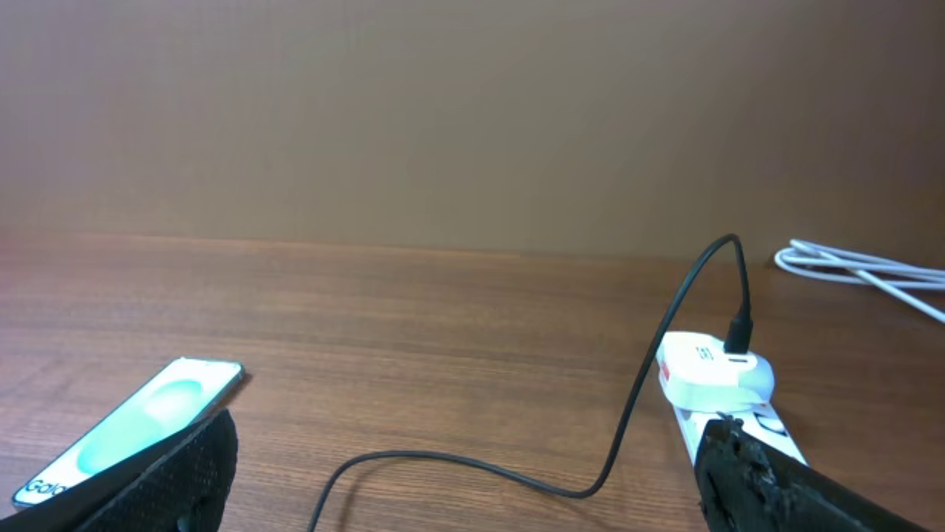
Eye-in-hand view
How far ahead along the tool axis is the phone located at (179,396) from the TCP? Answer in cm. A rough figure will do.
About 22 cm

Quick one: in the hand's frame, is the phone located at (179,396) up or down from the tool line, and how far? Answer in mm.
Down: 177 mm

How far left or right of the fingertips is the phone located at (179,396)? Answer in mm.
Left: 226 mm

